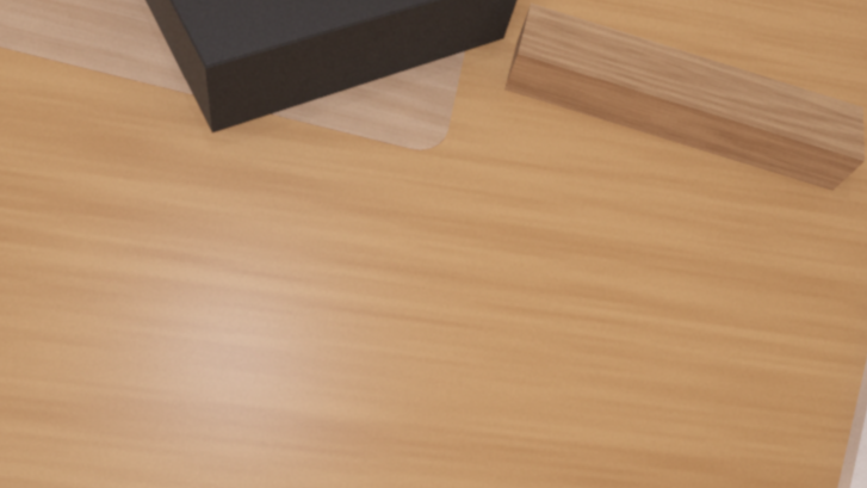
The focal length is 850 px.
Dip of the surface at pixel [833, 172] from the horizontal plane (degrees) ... 90
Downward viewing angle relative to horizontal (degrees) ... 61
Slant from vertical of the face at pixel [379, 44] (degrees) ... 0
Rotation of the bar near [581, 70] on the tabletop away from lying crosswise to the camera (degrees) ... 14
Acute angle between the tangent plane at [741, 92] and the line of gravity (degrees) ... 90
